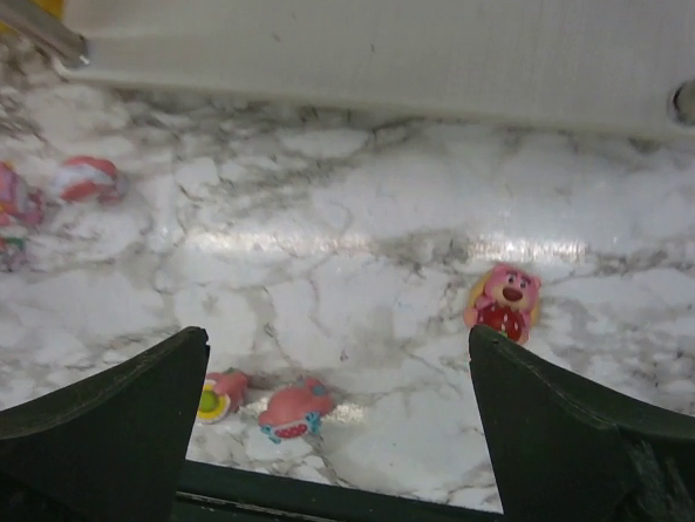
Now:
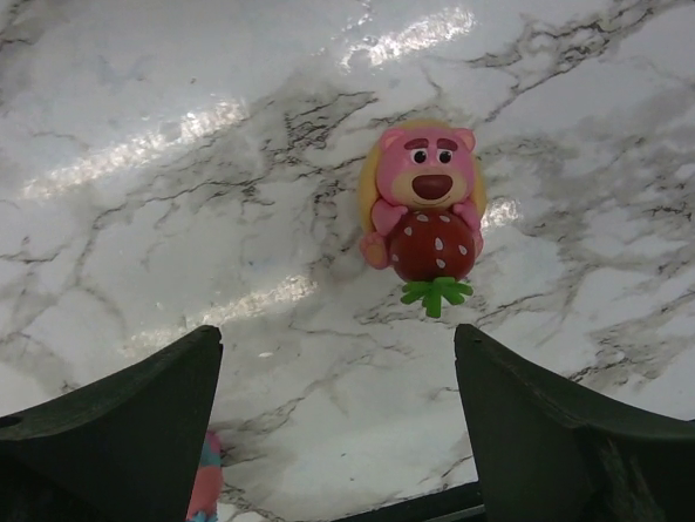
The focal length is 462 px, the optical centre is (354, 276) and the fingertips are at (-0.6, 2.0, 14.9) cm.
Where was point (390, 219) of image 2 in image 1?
[485, 303]
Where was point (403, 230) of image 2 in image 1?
[490, 308]
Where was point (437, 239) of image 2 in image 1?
[505, 316]
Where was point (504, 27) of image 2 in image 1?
[574, 244]
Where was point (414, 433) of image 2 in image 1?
[443, 450]
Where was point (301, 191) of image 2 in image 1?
[443, 279]
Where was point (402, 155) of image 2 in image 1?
[502, 276]
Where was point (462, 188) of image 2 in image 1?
[526, 302]
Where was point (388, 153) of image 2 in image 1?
[495, 273]
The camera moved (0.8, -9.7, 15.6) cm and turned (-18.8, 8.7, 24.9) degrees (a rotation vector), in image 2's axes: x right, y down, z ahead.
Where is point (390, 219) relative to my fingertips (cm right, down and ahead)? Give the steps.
Match in image 1: (485, 303)
Lens distortion: small
Without the rotation = (485, 303) rotated by (18.8, -8.7, -24.9) degrees = (384, 109)
Shift in y = 109 − 219 = -110 px
Pixels from centre = 109 − 276 = -167 px
Depth = (focal length × move down − pixels from centre × move ahead) ÷ shift = (462 × (-9.7) − (-167) × 15.6) ÷ (-110) = (-4481.4 − (-2605.2)) ÷ (-110) = -1876.2 ÷ (-110) = 17.1 cm
Right of the camera = (x − centre x) × depth ÷ focal length = (390 − 354) × 17.1 ÷ 462 = 1.3 cm
Down from the camera = (y − centre y) × depth ÷ focal length = (219 − 276) × 17.1 ÷ 462 = -2.1 cm
Offset = (right, down, depth) − fingertips = (1.3, -2.1, 17.1) − (-0.6, 2.0, 14.9) = (1.9, -4.1, 2.2) cm
Would closing now pinch that exact spot? no
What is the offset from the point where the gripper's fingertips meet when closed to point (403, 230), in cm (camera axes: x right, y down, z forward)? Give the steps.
Match in image 1: (490, 308)
Lens distortion: small
Without the rotation = (490, 308) rotated by (18.8, -8.7, -24.9) degrees = (390, 112)
Shift in y = 112 − 230 = -118 px
Pixels from centre = 112 − 276 = -164 px
Depth = (focal length × move down − pixels from centre × move ahead) ÷ shift = (462 × (-9.7) − (-164) × 15.6) ÷ (-118) = (-4481.4 − (-2558.4)) ÷ (-118) = -1923 ÷ (-118) = 16.3 cm
Right of the camera = (x − centre x) × depth ÷ focal length = (403 − 354) × 16.3 ÷ 462 = 1.7 cm
Down from the camera = (y − centre y) × depth ÷ focal length = (230 − 276) × 16.3 ÷ 462 = -1.6 cm
Offset = (right, down, depth) − fingertips = (1.7, -1.6, 16.3) − (-0.6, 2.0, 14.9) = (2.3, -3.6, 1.4) cm
Would closing now pinch that exact spot? no
